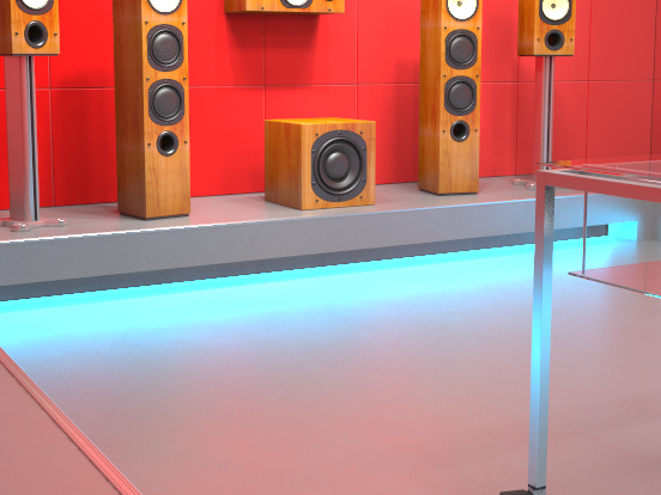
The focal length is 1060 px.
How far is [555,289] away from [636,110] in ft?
7.88

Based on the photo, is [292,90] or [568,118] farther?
[568,118]

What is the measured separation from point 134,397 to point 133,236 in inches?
46.7

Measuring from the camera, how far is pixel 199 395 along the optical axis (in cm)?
281

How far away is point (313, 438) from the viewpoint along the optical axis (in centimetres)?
249

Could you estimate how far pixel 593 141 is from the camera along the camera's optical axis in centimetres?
596

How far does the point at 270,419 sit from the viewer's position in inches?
103

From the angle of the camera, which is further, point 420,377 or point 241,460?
point 420,377

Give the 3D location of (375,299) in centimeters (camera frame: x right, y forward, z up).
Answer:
(16, 391, -19)

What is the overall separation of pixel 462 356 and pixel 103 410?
108cm

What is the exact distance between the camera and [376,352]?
10.5 ft

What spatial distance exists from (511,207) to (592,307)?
1027 millimetres

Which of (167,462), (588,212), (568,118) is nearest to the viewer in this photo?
(167,462)

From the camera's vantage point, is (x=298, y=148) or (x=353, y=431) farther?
(x=298, y=148)

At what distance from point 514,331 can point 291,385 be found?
2.97 ft

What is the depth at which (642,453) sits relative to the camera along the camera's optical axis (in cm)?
240

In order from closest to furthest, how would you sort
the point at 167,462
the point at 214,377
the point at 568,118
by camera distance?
1. the point at 167,462
2. the point at 214,377
3. the point at 568,118

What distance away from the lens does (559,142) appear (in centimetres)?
584

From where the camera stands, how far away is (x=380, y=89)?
17.1 ft

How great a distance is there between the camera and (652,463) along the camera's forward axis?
235 centimetres

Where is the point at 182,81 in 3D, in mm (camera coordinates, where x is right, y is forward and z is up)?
(-580, 4132, 650)

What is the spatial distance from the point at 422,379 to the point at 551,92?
2.55 meters

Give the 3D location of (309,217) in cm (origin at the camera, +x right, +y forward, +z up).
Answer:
(-8, 422, 12)
